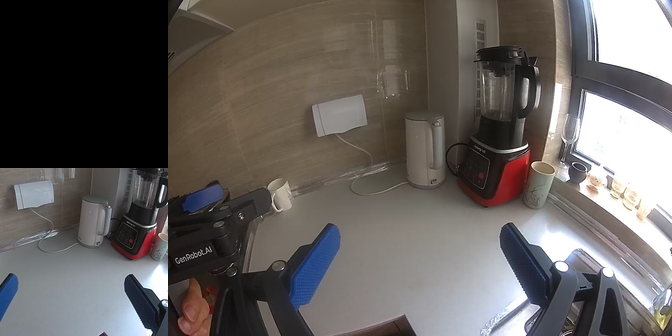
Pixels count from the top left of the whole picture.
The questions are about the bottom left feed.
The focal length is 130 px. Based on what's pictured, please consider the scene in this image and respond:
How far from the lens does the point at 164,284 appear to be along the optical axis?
539mm

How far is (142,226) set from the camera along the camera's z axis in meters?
0.568

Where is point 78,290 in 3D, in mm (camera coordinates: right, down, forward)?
(-19, 147, 495)

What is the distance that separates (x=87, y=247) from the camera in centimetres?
70.5

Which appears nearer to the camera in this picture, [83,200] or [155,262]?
[83,200]

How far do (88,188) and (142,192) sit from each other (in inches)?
13.51

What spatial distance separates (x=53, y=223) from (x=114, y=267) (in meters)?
0.414

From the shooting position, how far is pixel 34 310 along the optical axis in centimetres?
39.8

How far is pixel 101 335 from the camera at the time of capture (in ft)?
1.194

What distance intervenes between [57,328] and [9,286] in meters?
0.346

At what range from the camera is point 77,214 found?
0.804m

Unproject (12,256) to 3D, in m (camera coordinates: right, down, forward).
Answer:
(-0.355, 0.028, 0.586)

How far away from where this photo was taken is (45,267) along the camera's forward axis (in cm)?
56.1

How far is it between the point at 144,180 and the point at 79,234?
0.438 m

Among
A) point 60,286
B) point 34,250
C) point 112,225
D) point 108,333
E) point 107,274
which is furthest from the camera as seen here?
point 112,225

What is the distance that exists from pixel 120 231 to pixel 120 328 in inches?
18.37

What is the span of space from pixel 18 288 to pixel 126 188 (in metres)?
0.727

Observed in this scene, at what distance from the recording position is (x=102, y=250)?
0.696 metres

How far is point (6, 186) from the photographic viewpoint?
0.447m

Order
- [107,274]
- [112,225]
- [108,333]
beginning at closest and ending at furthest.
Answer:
[108,333] < [107,274] < [112,225]

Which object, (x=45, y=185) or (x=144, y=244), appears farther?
(x=144, y=244)

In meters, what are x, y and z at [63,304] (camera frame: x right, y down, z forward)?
(-0.070, 0.187, 0.437)

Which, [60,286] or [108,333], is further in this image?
[60,286]
